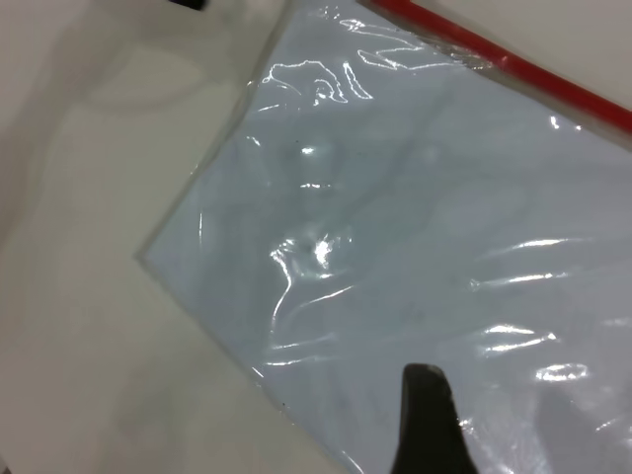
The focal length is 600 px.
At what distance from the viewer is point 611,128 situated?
0.981ft

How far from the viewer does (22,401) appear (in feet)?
1.37

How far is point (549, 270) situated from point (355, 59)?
173 mm

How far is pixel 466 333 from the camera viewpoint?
30.3 cm

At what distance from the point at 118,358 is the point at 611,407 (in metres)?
0.29

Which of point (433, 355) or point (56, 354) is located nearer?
point (433, 355)

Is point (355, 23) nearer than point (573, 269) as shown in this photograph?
No

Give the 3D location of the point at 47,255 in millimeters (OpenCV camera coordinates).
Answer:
(-193, 10, 445)

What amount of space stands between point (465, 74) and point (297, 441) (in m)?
0.22

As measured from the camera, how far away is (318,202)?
14.11 inches

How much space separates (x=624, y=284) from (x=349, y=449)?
15.6cm

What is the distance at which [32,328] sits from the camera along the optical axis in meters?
0.43

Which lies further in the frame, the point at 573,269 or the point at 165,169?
the point at 165,169

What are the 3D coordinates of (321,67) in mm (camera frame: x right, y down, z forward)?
(7, -111, 382)

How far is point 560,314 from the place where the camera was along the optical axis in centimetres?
28.7

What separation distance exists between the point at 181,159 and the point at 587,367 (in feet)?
0.92

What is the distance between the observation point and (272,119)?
15.26 inches

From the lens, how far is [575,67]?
0.31 metres

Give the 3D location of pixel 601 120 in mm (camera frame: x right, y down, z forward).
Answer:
(145, -60, 302)

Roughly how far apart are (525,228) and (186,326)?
0.21 m

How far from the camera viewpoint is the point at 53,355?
16.38 inches
